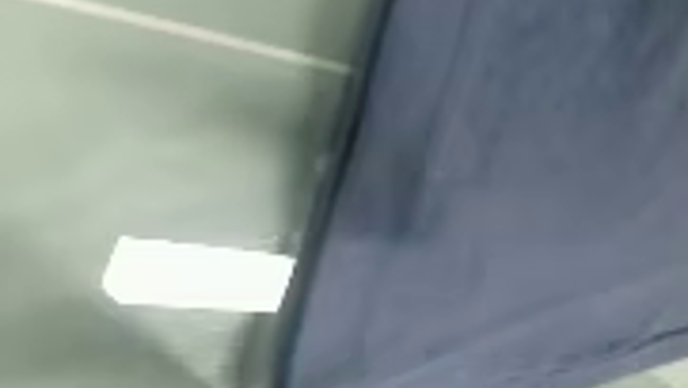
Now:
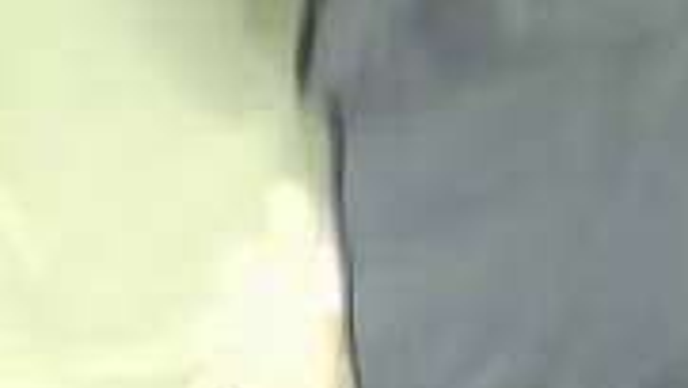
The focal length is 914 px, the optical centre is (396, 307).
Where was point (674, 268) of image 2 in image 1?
out of view
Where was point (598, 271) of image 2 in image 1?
out of view
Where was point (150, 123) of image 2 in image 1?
out of view
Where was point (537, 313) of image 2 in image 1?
out of view
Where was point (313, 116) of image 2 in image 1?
out of view
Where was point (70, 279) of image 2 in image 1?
out of view
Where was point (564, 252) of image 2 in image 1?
out of view
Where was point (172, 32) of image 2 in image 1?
out of view
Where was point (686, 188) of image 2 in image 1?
out of view
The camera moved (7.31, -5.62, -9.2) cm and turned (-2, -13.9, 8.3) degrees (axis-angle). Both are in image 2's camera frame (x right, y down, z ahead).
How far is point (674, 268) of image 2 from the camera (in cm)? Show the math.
Match in image 1: out of view, so can't triangulate
Depth by eye ≈ 29.9 cm
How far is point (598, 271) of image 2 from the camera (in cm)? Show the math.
Match in image 1: out of view, so can't triangulate
Depth by eye ≈ 28.3 cm
